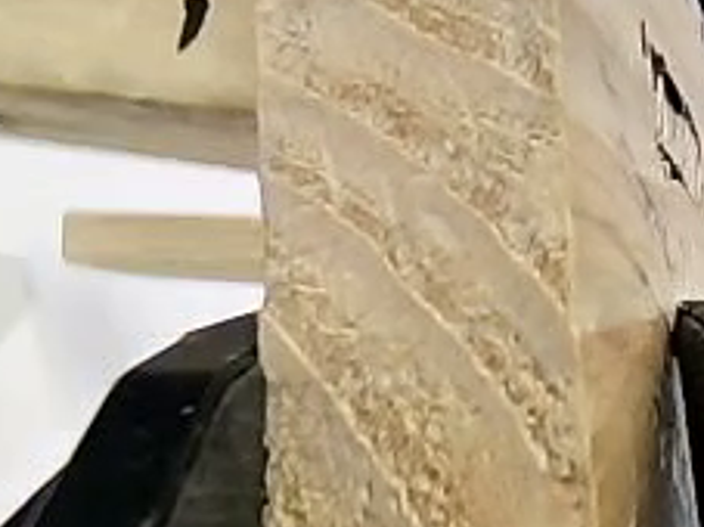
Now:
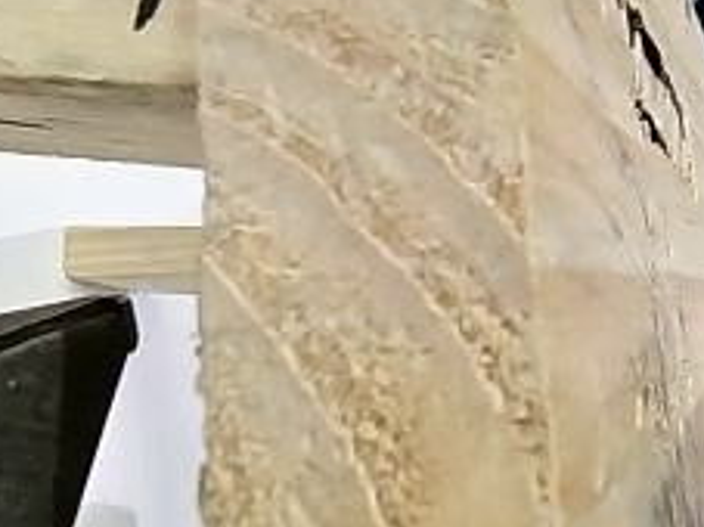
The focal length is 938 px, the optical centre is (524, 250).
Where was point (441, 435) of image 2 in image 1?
moved
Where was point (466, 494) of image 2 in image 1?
moved
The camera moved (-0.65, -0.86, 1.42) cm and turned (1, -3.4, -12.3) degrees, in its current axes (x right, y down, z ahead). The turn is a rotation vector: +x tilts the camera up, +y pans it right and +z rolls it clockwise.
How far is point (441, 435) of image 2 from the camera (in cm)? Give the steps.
In image 1: it moved, so can't triangulate
Depth by eye ≈ 6.2 cm
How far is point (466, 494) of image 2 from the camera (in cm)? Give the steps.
In image 1: it moved, so can't triangulate
Depth by eye ≈ 6.1 cm
